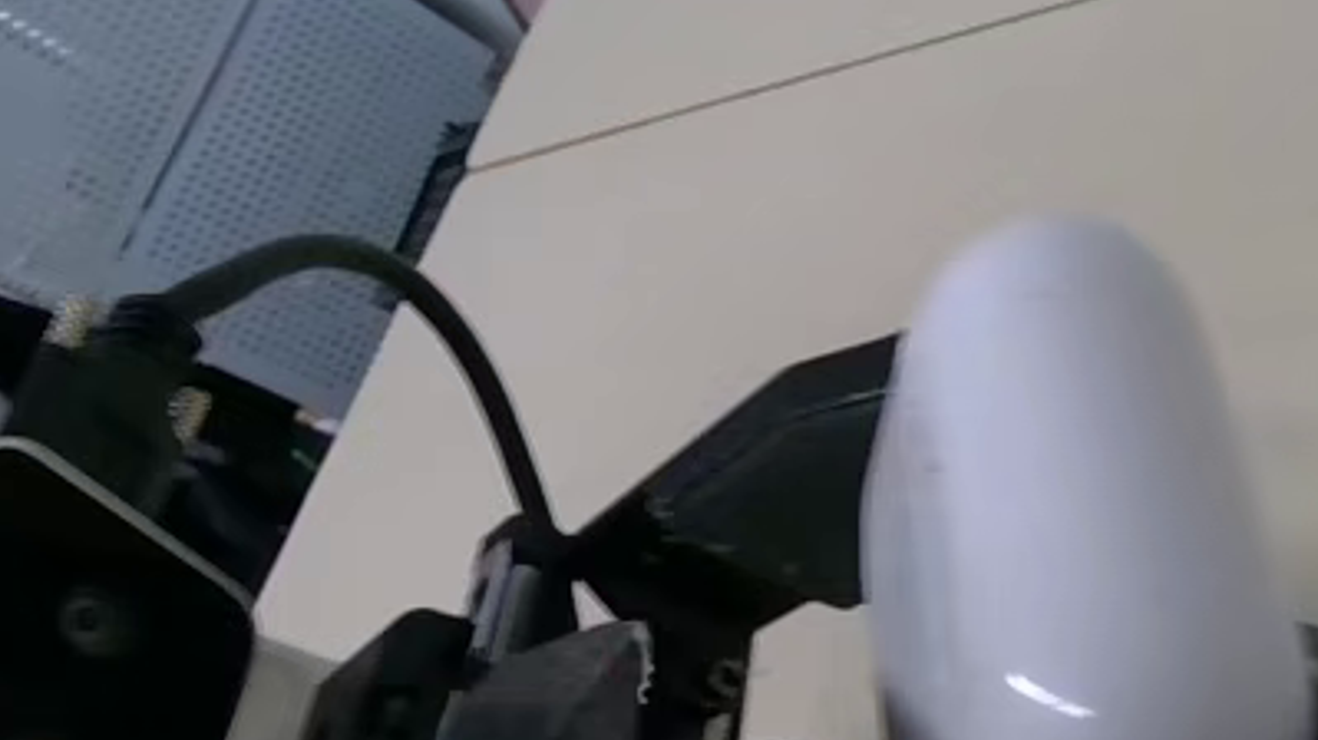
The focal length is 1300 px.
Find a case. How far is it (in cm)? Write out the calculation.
Location: (1068, 559)
Edge pixels: (874, 625), (1270, 570)
Apparent size = √((1270 - 874)² + (625 - 570)²) = 400 px
True size ≈ 2.5 cm
Depth = focal length × true size / apparent size = 1300 × 2.5 / 400 = 8.1 cm
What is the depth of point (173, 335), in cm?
16.4
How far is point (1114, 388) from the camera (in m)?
0.080
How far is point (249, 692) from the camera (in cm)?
16.0
